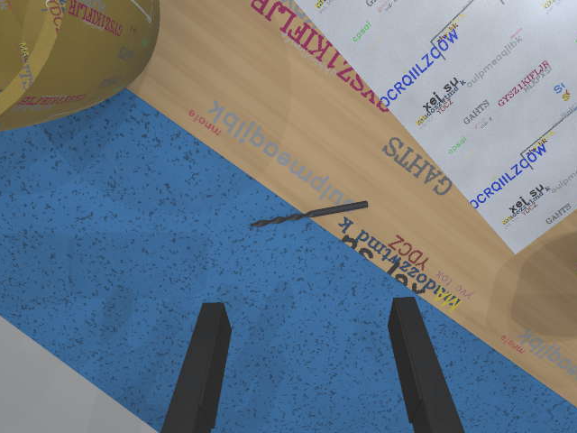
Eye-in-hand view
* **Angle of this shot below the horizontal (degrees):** 72 degrees
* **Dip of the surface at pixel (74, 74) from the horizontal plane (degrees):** 86 degrees
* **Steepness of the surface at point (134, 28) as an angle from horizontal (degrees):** 80 degrees
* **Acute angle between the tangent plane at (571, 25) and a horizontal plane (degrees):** 0 degrees
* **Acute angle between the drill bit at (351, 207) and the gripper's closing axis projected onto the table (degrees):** 9 degrees
